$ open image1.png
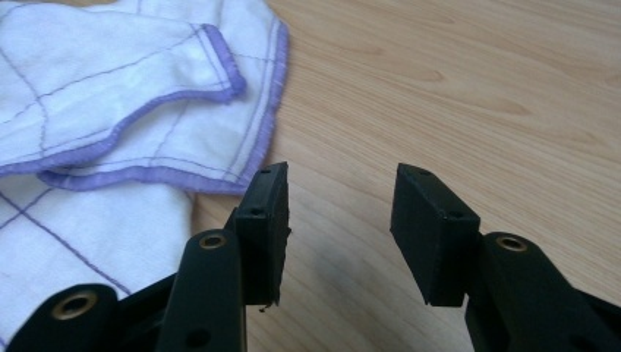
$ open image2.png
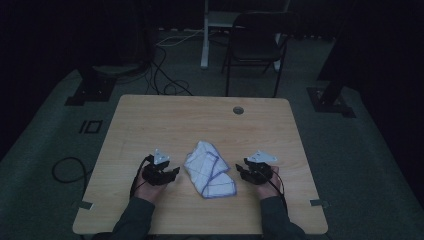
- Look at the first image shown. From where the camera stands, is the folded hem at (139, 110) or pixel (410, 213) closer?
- Pixel (410, 213)
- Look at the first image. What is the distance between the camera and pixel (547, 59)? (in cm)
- 20.1 centimeters
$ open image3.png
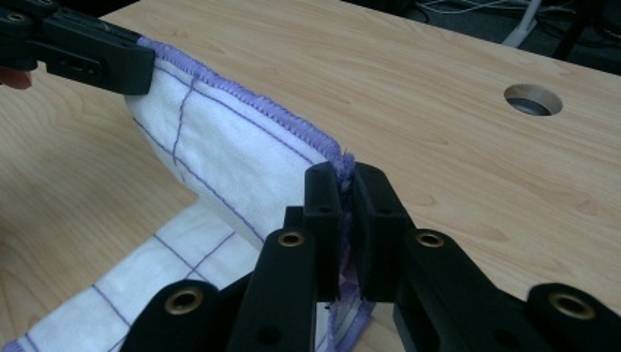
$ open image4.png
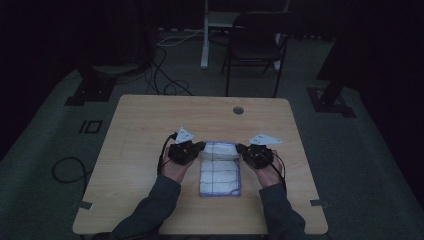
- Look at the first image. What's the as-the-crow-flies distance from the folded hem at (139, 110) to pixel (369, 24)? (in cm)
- 16.5 centimeters
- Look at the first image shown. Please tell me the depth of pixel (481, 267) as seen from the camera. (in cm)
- 6.9 centimeters
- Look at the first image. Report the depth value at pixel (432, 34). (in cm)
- 21.7 centimeters
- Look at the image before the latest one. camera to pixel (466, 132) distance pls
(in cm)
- 27.5 centimeters
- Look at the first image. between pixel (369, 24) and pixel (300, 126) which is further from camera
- Pixel (369, 24)
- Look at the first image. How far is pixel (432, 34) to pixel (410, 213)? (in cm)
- 17.7 centimeters
